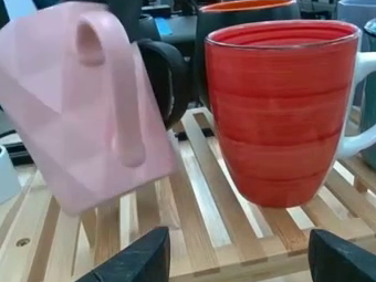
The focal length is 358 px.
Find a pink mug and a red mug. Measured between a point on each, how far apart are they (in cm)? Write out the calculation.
Pink mug: pixel (76, 103), depth: about 17.9 cm
Red mug: pixel (281, 109), depth: about 19.2 cm
Gap in the image plane: about 10.5 cm
Depth gap = 19.2 - 17.9 = 1.3 cm
Straight-line distance = sqrt(gap in the image plane^2 + depth gap^2) = sqrt(10.5^2 + 1.3^2) = 10.6 cm
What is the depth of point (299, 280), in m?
0.433
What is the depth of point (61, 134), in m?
0.182
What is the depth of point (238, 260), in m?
0.212
